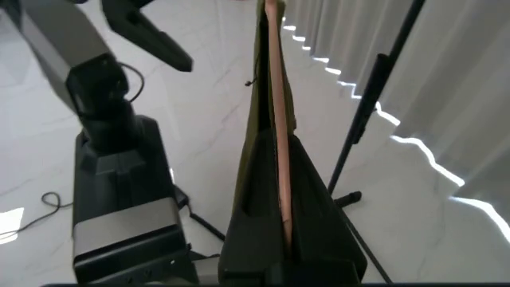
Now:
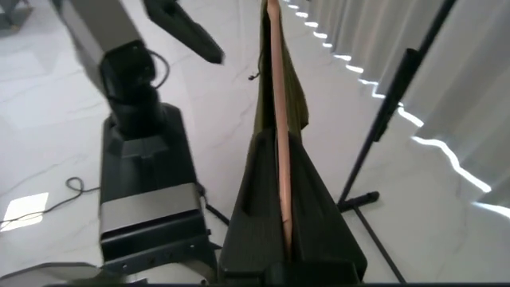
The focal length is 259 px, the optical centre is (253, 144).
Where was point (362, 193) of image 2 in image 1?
[345, 193]
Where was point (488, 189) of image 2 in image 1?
[462, 183]
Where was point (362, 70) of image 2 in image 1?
[339, 72]
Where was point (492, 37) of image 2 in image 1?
[458, 40]
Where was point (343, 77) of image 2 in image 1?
[323, 79]
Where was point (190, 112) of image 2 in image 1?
[172, 120]
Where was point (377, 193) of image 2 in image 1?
[359, 193]
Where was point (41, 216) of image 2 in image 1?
[16, 235]
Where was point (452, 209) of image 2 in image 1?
[430, 204]
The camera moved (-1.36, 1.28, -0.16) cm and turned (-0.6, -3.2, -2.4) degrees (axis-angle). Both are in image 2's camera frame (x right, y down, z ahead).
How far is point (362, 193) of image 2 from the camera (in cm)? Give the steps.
Same point in image 1: (345, 193)
Lens distortion: small
Corrected for the turn = (345, 193) rotated by (0.6, 3.2, 2.4) degrees = (359, 195)
Disparity in x = 359 − 362 = -3 px, too small to triangulate
Depth by eye ≈ 119.1 cm
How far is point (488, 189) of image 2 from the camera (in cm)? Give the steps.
Same point in image 1: (462, 183)
Lens distortion: small
Corrected for the turn = (462, 183) rotated by (0.6, 3.2, 2.4) degrees = (485, 191)
Disparity in x = 485 − 488 = -3 px, too small to triangulate
Depth by eye ≈ 113.9 cm
